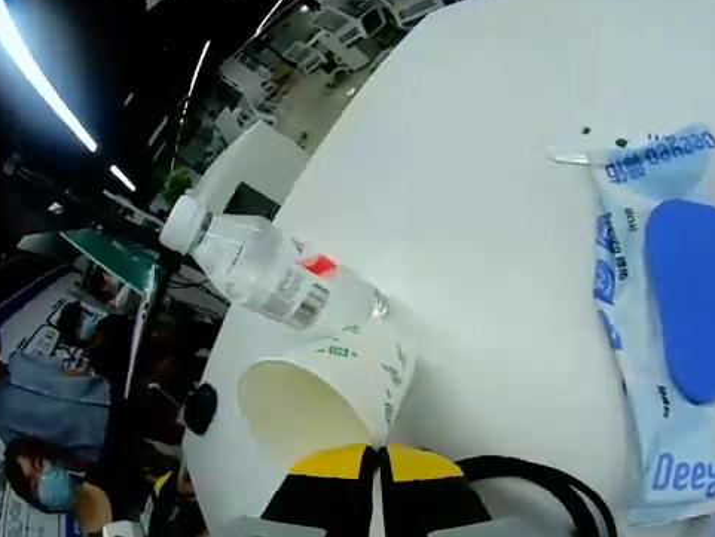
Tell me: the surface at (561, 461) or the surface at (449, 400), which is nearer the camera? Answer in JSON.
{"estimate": "surface at (561, 461)"}

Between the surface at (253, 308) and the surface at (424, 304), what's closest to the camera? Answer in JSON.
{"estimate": "surface at (253, 308)"}

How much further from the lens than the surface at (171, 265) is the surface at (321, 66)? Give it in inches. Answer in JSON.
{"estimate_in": 126.7}

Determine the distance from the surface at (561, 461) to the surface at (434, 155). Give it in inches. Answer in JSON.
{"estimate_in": 11.7}

